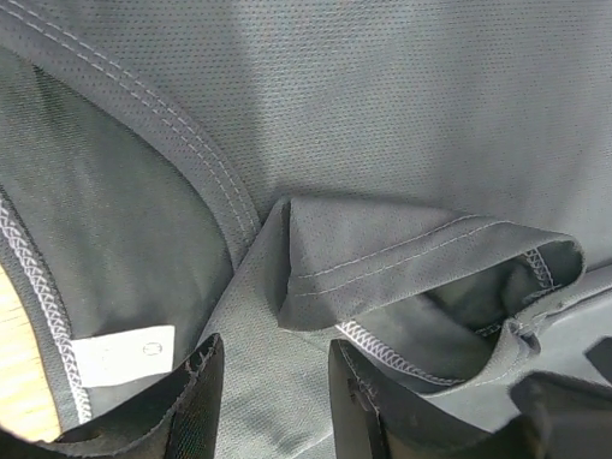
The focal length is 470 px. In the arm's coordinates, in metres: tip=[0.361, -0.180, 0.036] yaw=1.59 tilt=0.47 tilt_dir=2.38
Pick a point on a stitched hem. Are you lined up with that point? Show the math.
Stitched hem: at (49, 305)
Going straight down, the gripper lands at: (261, 314)
Error right in the picture: about -0.065 m
Error up in the picture: about 0.015 m
Picture right, in the arm's axes = (cos(yaw), sin(yaw)) = (cos(1.59), sin(1.59)) = (-0.019, 1.000)
Picture up, in the arm's axes = (-sin(yaw), cos(yaw)) = (-1.000, -0.019)
Move = error right * picture right + error up * picture up = -0.065 * (-0.019, 1.000) + 0.015 * (-1.000, -0.019) = (-0.014, -0.065) m
Target = tip + move = (0.361, -0.180) + (-0.014, -0.065) = (0.347, -0.245) m
Length of the move = sqrt((-0.014)^2 + (-0.065)^2) = 0.066 m
Lined up (within 0.02 m)? 0.066 >= 0.02, so no
